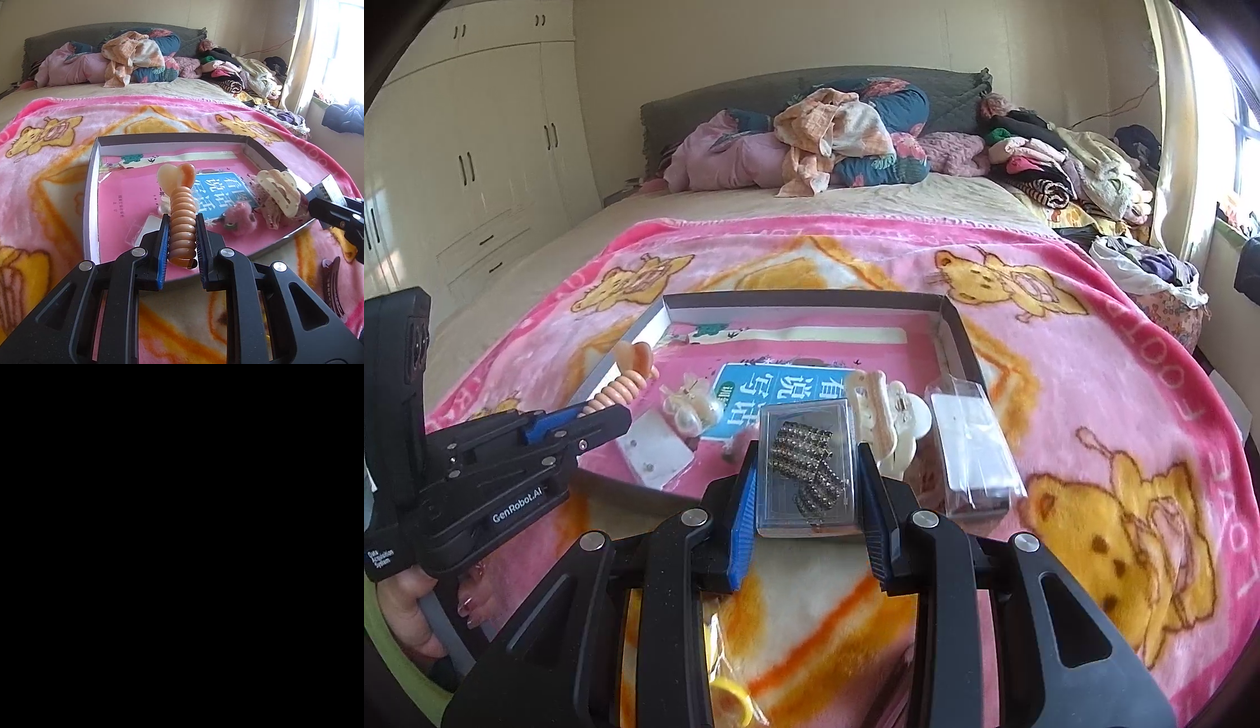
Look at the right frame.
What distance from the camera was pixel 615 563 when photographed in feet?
0.201

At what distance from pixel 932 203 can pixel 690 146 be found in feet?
4.256

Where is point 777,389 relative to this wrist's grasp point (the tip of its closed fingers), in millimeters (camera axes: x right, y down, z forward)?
(-26, -19, 142)

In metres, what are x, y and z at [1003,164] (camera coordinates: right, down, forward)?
(0.887, -0.919, 1.179)

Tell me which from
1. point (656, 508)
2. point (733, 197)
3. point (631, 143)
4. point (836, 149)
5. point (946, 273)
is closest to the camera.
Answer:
point (656, 508)

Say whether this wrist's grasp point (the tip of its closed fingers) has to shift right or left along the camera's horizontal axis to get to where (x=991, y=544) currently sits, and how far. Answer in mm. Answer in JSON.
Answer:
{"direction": "right", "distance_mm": 44}

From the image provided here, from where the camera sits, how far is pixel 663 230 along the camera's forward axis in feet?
2.300

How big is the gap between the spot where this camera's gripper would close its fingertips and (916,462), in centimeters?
7.4

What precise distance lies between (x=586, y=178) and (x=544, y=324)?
2643 mm

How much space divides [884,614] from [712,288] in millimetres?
412

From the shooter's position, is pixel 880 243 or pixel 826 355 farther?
pixel 880 243

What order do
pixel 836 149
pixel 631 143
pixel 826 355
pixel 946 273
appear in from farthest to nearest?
1. pixel 631 143
2. pixel 836 149
3. pixel 946 273
4. pixel 826 355

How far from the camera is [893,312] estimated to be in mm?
327

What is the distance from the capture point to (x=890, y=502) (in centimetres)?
8.3

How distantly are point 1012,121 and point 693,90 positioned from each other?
6.459 ft

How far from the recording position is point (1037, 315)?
13.29 inches

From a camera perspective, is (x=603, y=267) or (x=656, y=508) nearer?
(x=656, y=508)

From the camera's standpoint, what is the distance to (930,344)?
0.309 meters

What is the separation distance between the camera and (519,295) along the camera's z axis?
0.646 metres

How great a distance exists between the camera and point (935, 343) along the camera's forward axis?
30.9 cm

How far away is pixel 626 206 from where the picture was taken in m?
1.291

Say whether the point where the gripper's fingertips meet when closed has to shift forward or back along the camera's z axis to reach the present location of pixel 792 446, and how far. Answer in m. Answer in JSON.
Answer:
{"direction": "back", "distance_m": 0.022}

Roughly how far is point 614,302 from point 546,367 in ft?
0.504

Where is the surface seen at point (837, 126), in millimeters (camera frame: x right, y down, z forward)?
(92, -783, 920)

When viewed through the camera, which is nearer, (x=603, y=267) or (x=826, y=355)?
(x=826, y=355)

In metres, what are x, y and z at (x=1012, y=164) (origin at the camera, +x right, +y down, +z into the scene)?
(0.885, -0.881, 1.104)

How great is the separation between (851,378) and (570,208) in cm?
291.9
